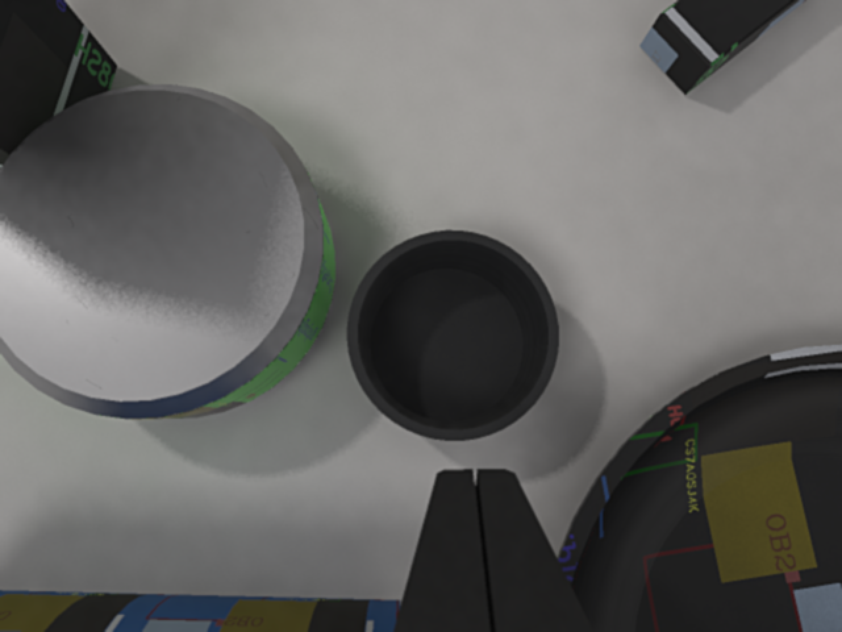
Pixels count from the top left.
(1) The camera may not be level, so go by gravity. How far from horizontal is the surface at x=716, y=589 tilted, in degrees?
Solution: 0 deg
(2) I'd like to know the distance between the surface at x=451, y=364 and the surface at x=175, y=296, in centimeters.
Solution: 8 centimetres
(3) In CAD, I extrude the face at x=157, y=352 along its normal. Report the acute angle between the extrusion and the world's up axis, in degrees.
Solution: 0 deg
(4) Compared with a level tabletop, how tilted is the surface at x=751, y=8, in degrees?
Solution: 0 deg
